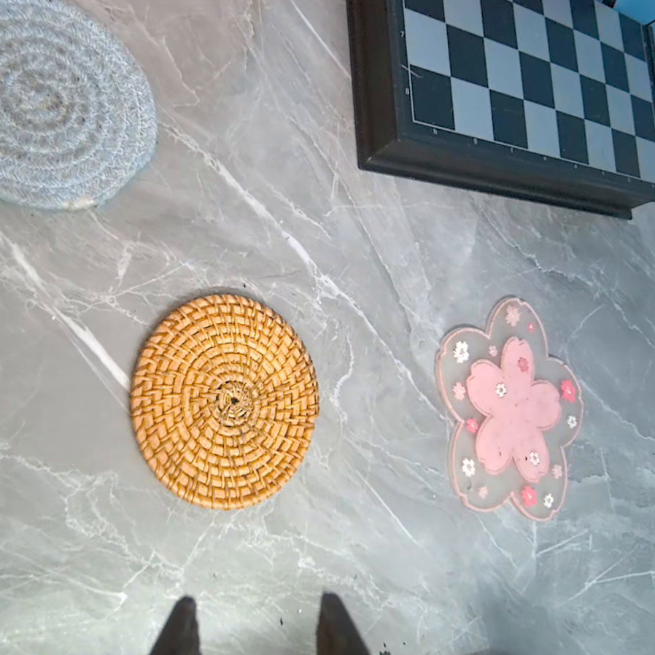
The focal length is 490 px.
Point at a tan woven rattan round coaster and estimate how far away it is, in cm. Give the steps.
Position in the image: (225, 396)
Endpoints: (195, 503), (252, 301)
Size in the image = √((252 - 195)² + (503 - 301)²) = 210 px
Physical size ≈ 10.6 cm
Depth = focal length · physical size / size in the image = 490 · 10.6 / 210 = 24.7 cm
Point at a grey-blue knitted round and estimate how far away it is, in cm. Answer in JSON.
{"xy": [30, 89], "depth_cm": 23.7}
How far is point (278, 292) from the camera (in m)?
0.292
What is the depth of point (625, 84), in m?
0.417
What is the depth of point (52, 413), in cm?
23.2
